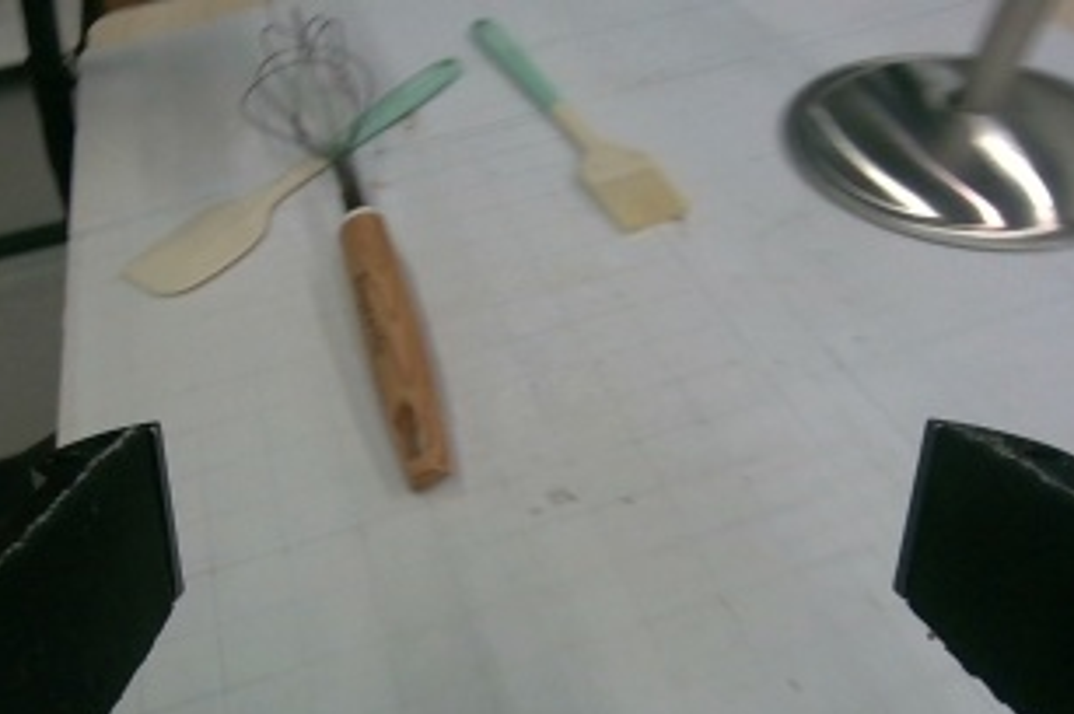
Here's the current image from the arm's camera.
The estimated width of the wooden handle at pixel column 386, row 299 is 0.020 m.
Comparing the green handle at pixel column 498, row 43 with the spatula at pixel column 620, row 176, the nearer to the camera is the spatula.
